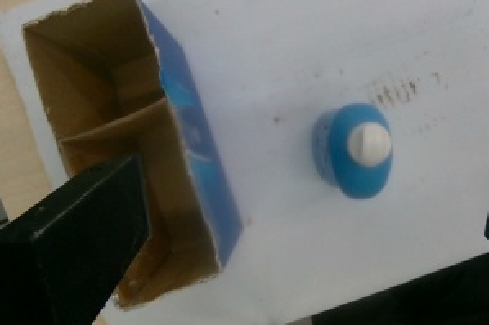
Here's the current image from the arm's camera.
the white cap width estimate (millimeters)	31
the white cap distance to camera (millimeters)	261
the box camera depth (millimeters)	421
